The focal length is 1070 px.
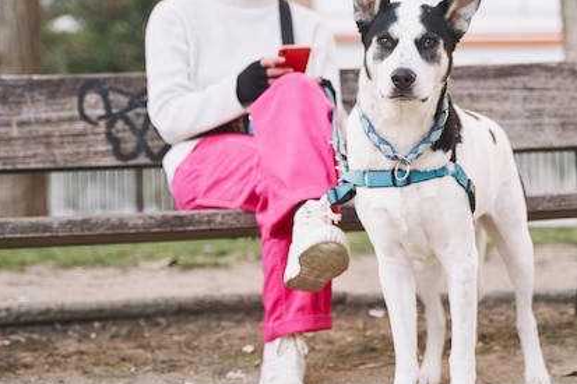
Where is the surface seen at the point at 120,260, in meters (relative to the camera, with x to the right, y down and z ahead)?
(-1.36, 0.55, 8.83)

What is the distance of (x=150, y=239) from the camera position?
4.65 metres

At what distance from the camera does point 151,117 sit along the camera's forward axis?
4.68m

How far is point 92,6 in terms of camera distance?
76.1ft

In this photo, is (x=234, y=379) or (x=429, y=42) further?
(x=234, y=379)

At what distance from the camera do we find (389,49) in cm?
348

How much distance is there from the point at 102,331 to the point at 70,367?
76cm

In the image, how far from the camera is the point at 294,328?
399 centimetres

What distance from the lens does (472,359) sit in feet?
12.0

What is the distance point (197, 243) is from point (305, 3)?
21.2 metres

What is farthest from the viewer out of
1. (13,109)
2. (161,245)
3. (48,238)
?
(161,245)

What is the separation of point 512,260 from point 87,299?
3108mm

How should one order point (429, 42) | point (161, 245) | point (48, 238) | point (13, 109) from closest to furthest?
1. point (429, 42)
2. point (48, 238)
3. point (13, 109)
4. point (161, 245)

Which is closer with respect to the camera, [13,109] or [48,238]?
[48,238]

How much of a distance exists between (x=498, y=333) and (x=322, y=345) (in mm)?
877

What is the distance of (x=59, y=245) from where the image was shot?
4522mm

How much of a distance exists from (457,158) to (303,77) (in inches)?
31.5

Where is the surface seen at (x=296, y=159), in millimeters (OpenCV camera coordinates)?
(31, -118, 3935)

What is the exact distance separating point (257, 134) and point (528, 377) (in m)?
1.40

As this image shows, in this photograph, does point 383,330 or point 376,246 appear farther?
point 383,330

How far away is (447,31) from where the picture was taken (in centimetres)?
360

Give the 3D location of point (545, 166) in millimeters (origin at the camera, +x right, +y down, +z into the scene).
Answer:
(5544, -539, 22912)

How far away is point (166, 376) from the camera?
4.71m
